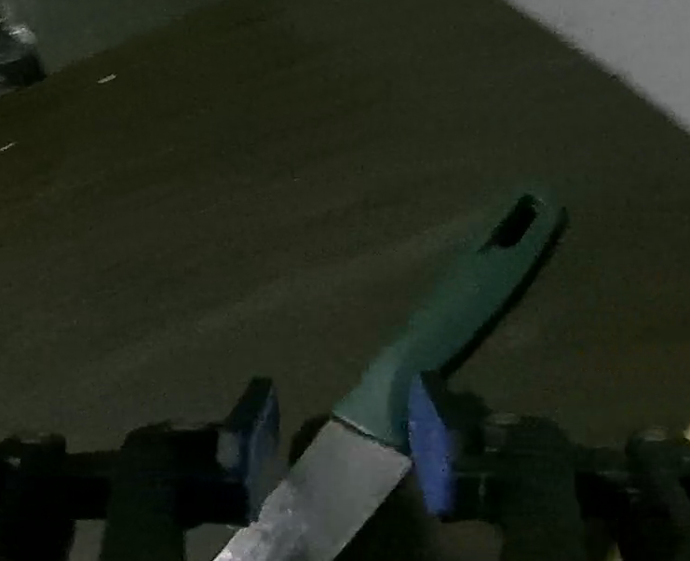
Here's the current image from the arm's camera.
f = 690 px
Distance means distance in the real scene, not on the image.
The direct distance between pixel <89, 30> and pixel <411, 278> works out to 104.5 cm.
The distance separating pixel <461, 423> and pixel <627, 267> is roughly 10.0 cm.
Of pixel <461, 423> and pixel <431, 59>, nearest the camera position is pixel <461, 423>.
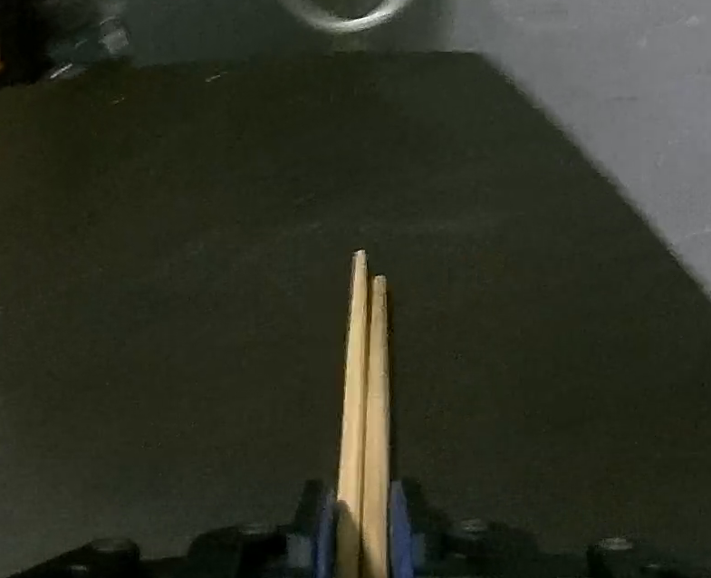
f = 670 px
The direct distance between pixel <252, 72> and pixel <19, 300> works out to 34.2 cm.
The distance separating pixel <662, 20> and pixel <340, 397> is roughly 24.1 cm.
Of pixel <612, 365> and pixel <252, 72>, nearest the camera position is pixel <612, 365>.
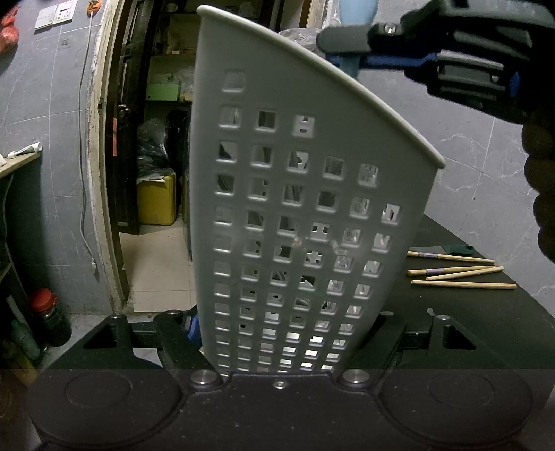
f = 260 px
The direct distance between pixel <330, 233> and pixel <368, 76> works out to 85.2 cm.
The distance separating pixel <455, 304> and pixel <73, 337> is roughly 135.6 cm.
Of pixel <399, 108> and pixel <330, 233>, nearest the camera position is pixel <330, 233>.
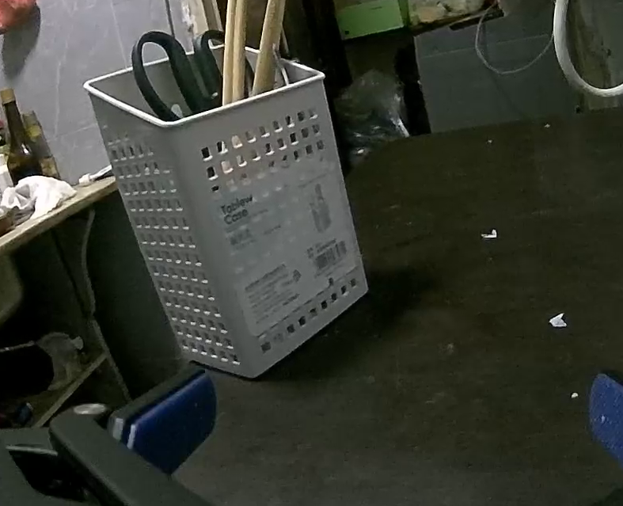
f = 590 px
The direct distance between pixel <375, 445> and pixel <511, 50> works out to 124.4 cm.
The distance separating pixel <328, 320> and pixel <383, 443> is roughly 12.4 cm.
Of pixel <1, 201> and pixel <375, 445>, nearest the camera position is pixel <375, 445>.
